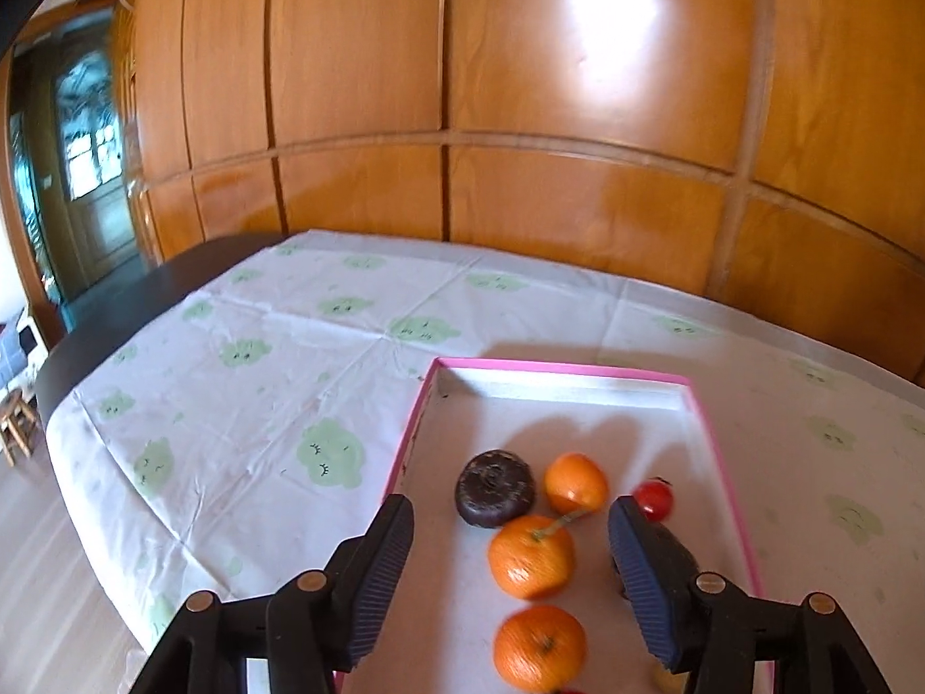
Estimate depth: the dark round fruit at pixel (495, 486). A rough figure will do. 8 inches
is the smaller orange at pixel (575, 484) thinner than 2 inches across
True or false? True
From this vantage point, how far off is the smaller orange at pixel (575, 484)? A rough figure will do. 8 inches
